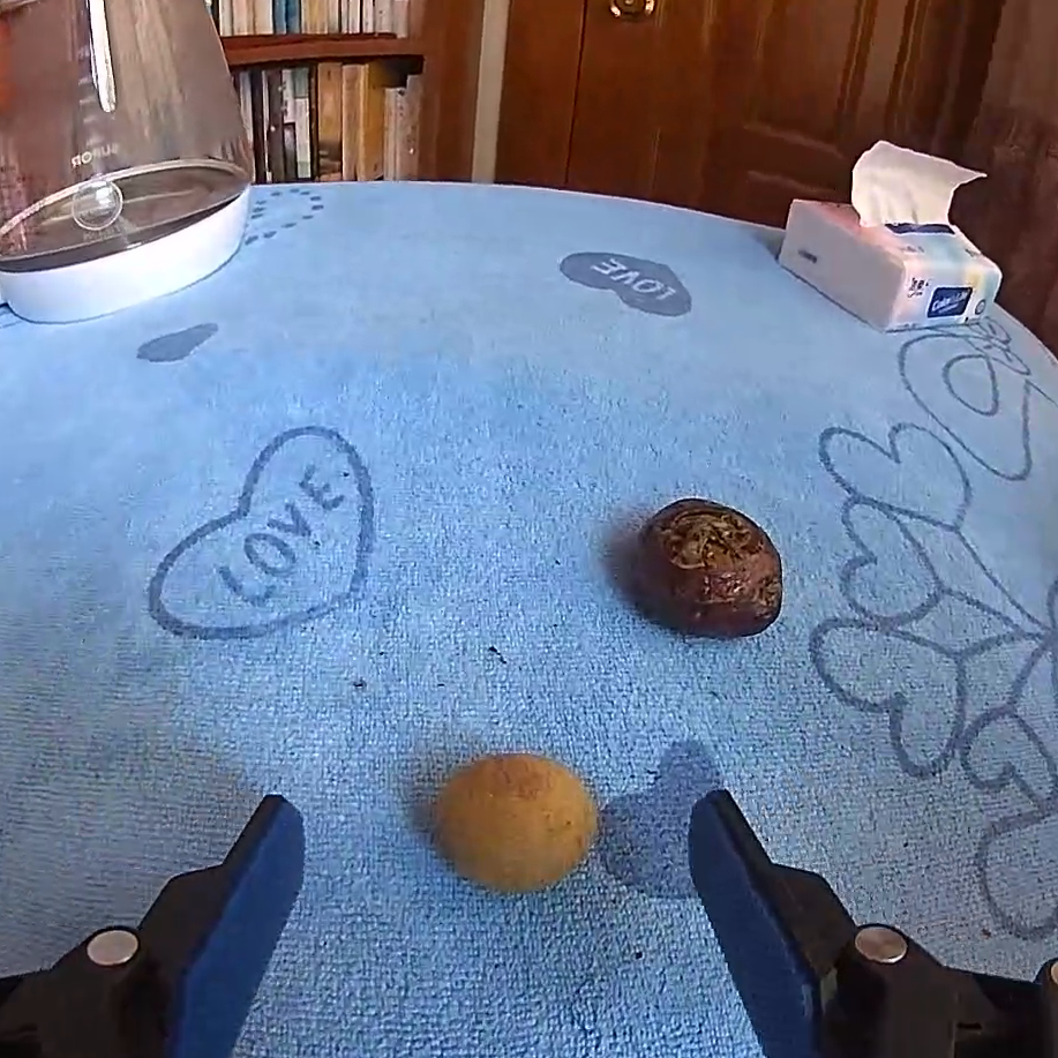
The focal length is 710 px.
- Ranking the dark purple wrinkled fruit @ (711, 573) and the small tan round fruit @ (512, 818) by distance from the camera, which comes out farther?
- the dark purple wrinkled fruit
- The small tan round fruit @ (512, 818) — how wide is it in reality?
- 2.9 cm
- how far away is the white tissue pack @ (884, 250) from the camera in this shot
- 30.5 cm
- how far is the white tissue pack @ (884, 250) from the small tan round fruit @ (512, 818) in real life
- 36.2 cm
